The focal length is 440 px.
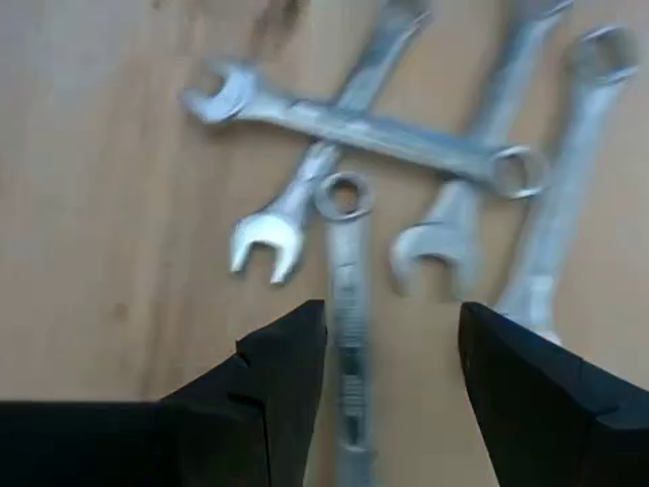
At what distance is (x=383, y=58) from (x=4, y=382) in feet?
0.504

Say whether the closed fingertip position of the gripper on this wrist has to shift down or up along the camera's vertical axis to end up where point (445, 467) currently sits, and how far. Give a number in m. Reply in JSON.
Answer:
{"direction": "down", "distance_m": 0.043}

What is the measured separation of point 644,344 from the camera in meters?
0.127

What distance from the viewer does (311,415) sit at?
100 millimetres

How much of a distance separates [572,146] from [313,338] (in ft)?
0.349

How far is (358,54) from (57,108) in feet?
0.337

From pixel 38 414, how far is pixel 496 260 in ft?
0.408

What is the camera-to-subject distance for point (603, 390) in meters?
0.061

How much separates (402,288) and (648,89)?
4.36 inches

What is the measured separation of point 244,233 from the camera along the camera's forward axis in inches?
5.30

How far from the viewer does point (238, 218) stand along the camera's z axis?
13.8cm

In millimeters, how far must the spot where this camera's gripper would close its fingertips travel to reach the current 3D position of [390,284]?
26

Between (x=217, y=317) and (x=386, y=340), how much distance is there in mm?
51

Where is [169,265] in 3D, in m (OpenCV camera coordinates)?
(-0.047, 0.007, 0.135)

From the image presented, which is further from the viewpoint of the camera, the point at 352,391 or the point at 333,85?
the point at 333,85

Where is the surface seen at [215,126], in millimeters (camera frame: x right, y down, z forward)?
(-36, -38, 145)

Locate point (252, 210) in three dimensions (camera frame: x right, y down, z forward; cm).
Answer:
(-2.3, -1.0, 13.9)

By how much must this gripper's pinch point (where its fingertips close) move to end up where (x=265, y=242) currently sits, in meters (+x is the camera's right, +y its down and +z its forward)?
(-0.032, -0.020, 0.025)

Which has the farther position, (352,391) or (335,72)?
(335,72)

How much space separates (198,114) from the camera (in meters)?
0.145

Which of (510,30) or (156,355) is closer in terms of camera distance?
(156,355)

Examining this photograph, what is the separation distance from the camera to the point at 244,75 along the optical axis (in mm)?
142

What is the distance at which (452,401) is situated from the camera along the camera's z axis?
0.125 meters

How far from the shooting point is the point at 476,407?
91 millimetres

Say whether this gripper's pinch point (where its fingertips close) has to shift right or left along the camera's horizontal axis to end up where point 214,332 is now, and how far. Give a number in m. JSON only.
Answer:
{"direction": "left", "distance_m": 0.046}
